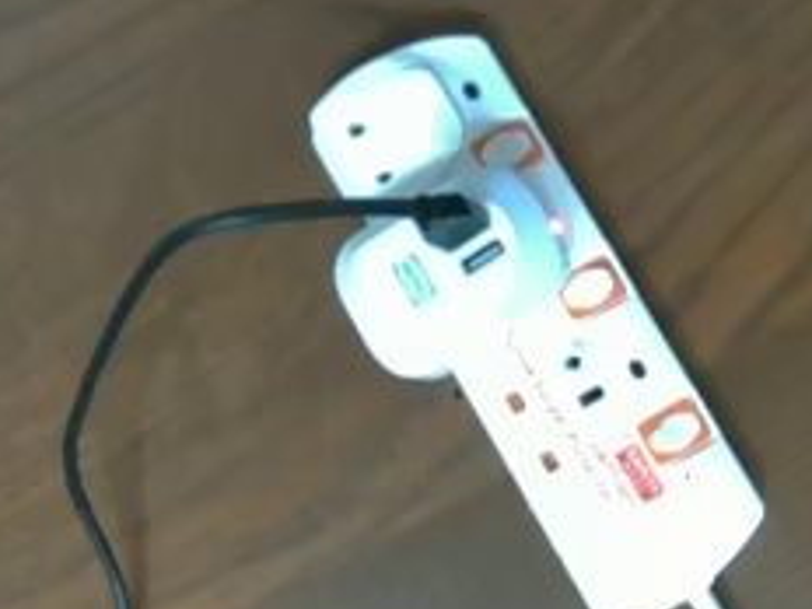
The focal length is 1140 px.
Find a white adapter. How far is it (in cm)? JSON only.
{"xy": [505, 309], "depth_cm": 34.6}
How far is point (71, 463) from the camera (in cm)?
42.8
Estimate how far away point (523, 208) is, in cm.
34.2
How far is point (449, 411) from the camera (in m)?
0.404
